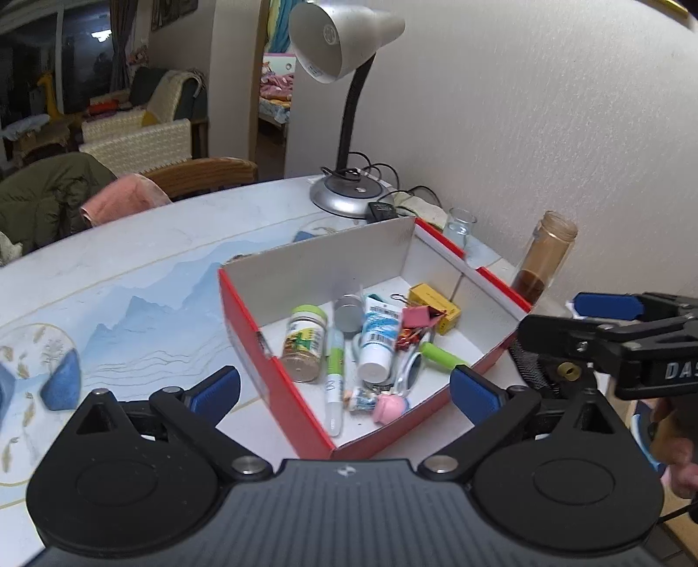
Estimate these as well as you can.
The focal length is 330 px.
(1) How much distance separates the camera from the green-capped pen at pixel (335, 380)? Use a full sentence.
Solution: Looking through the camera, the green-capped pen at pixel (335, 380) is about 0.337m away.
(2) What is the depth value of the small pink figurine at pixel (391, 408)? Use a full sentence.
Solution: The distance from the camera to the small pink figurine at pixel (391, 408) is 0.305m.
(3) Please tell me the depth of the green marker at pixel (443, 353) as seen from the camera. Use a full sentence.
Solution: Relative to the camera, the green marker at pixel (443, 353) sits at a depth of 0.369m.
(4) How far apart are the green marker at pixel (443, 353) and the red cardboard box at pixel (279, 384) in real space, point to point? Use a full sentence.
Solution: A straight line from the green marker at pixel (443, 353) to the red cardboard box at pixel (279, 384) would be 0.207m long.
